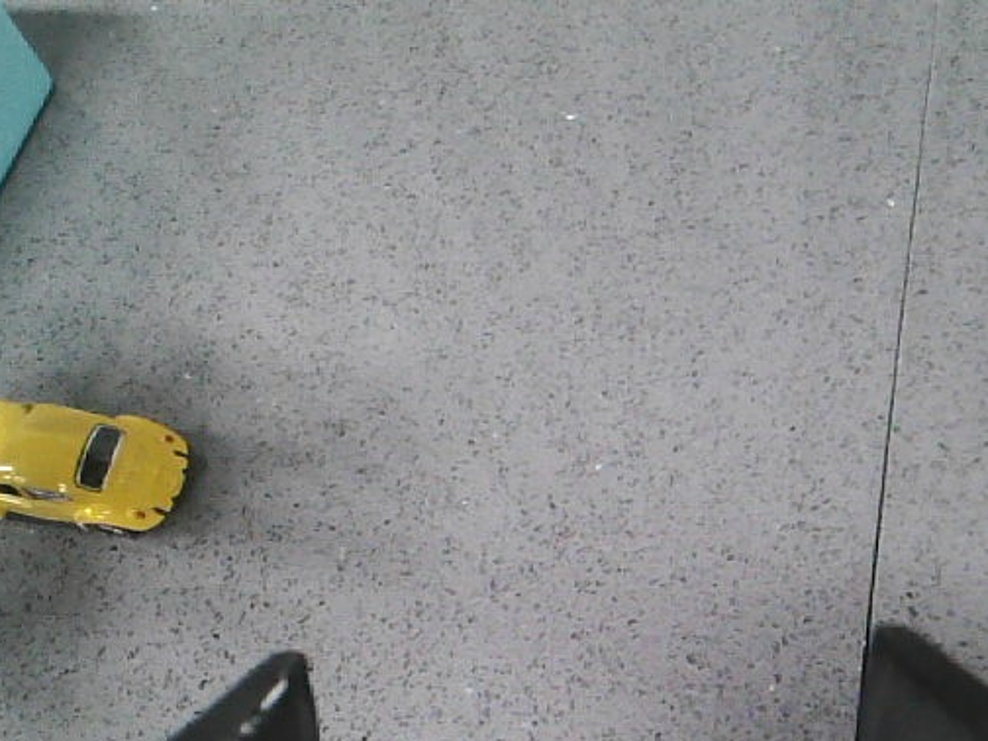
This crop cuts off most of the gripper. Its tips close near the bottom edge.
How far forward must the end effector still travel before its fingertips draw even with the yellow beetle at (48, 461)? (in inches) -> 9.5 in
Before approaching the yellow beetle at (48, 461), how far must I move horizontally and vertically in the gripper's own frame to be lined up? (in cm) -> 20.4 cm to the left, then 6.2 cm down
